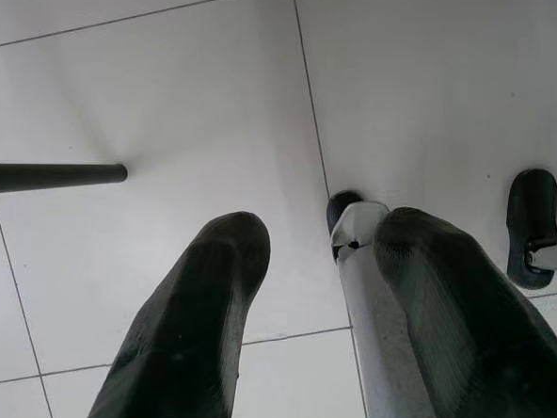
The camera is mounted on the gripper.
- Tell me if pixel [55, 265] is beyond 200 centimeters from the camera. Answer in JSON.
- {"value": false}
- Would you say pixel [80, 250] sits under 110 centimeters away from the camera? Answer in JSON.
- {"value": true}
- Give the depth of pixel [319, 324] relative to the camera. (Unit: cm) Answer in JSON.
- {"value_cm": 65.7}
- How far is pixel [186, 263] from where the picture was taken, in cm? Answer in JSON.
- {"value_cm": 7.2}
